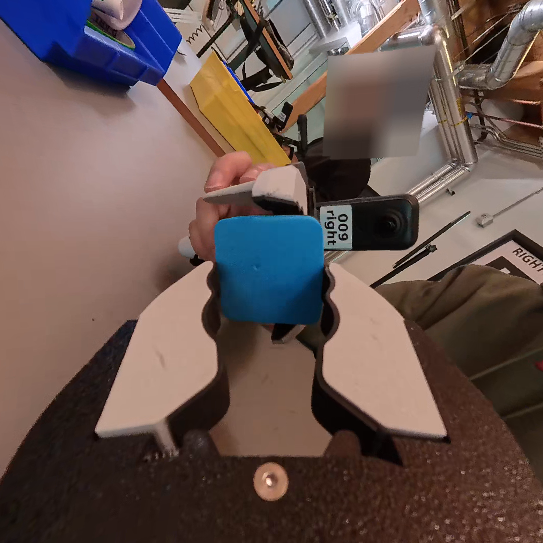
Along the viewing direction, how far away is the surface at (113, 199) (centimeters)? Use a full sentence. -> From the lens, the surface at (113, 199) is about 24 centimeters away.
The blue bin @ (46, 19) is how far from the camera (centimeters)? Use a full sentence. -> The distance from the camera to the blue bin @ (46, 19) is 26 centimeters.
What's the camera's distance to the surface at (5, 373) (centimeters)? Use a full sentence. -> The surface at (5, 373) sits 11 centimeters from the camera.
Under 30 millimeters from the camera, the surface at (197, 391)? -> no
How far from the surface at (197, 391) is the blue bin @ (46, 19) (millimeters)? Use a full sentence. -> The vector from the blue bin @ (46, 19) to the surface at (197, 391) has a length of 355 millimeters.
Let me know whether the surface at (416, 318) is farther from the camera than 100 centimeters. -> no
